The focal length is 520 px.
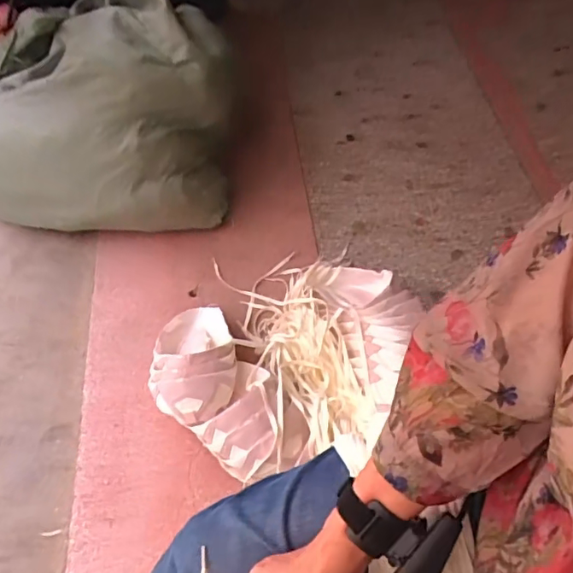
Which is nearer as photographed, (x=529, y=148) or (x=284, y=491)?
(x=284, y=491)

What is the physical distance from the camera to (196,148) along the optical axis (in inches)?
44.50

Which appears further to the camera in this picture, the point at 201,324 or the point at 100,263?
the point at 100,263

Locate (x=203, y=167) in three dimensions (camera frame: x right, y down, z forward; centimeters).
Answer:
(-18.2, -26.0, 115.6)

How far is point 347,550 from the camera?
37.0cm

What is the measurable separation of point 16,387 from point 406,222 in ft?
3.030

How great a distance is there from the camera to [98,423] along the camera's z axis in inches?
38.20

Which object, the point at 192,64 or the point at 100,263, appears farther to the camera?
the point at 100,263

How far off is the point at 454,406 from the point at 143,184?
0.881 m

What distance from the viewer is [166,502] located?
87.4 centimetres

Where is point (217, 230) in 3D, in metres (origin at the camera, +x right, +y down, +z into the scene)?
(-0.164, -0.132, 1.236)

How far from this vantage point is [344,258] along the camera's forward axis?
3.824ft

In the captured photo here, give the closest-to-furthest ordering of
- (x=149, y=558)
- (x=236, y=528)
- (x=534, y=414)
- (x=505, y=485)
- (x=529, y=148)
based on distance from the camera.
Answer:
(x=534, y=414), (x=505, y=485), (x=236, y=528), (x=149, y=558), (x=529, y=148)

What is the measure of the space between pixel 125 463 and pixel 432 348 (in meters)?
0.739

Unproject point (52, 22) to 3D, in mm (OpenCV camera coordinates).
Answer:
(-504, -567, 1150)

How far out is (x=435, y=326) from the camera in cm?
36.3

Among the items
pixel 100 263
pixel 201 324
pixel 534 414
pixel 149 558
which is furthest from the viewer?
pixel 100 263

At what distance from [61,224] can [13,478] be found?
1.776ft

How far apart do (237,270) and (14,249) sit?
1.805 feet

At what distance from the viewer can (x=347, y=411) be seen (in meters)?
0.823

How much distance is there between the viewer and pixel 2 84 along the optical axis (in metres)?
1.203

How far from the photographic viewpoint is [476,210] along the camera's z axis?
1244 millimetres

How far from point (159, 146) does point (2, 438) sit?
25.57 inches
